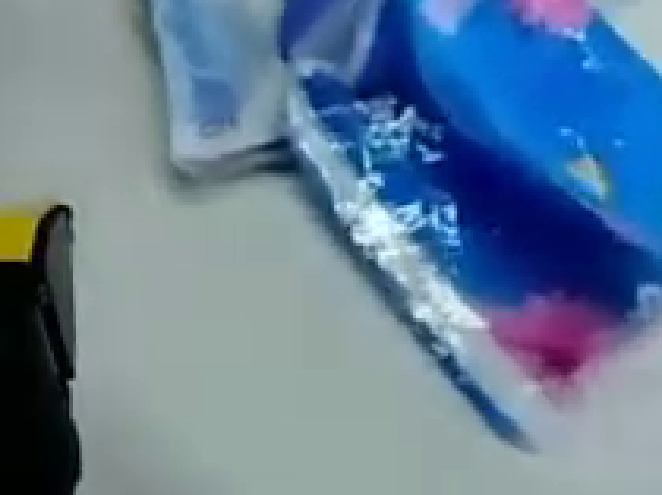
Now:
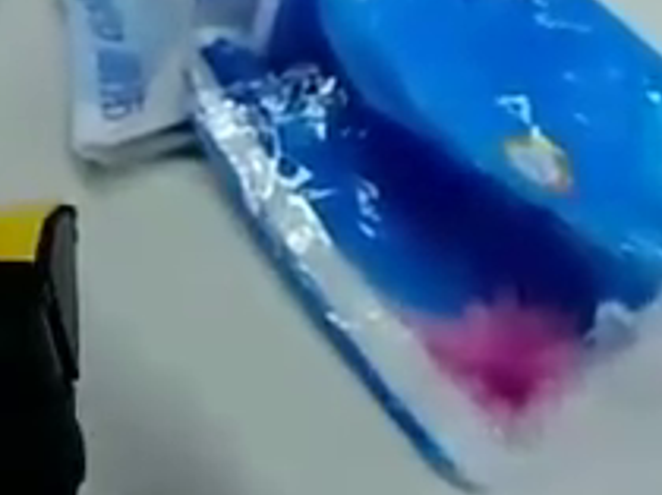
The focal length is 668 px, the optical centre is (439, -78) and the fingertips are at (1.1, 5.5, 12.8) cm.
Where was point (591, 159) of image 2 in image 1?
[628, 178]
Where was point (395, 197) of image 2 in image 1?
[469, 208]
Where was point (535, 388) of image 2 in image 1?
[583, 364]
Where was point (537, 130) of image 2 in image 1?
[588, 155]
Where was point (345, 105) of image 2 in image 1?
[424, 131]
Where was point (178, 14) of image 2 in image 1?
[261, 44]
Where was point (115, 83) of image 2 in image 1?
[207, 105]
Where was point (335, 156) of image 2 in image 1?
[417, 173]
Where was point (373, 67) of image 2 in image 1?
[458, 100]
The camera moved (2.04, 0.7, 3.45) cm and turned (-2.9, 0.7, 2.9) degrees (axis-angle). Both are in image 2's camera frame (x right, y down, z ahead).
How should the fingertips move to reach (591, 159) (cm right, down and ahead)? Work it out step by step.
Match in image 1: (628, 178)
Lens distortion: too large to triangulate
Depth by eye ≈ 14.1 cm
Right of the camera ≈ 3.4 cm
Down from the camera ≈ 5.3 cm
From the fingertips = (right, down, depth) − fingertips = (3.4, 5.3, 14.1) − (1.1, 5.5, 12.8) = (2.3, -0.2, 1.3) cm
Is that point where the fingertips would close? maybe
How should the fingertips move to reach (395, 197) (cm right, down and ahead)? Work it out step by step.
Match in image 1: (469, 208)
Lens distortion: large, but it mostly cancels out here
With the camera's turn undone = (469, 208) rotated by (2.9, -0.7, -2.9) degrees = (474, 167)
Shift in x = 474 − 395 = 79 px
Pixels from centre = 474 − 439 = 35 px
Depth = (focal length × move right − pixels from centre × move ahead) / shift = (668 × 2.04 − 35 × 3.45) / 79 = (1362.72 − 120.75) / 79 = 1241.97 / 79 = 15.7 cm
Right of the camera ≈ -1.1 cm
Down from the camera ≈ 6.9 cm
From the fingertips = (right, down, depth) − fingertips = (-1.1, 6.9, 15.7) − (1.1, 5.5, 12.8) = (-2.2, 1.4, 2.9) cm
Is that point where the fingertips would close? no
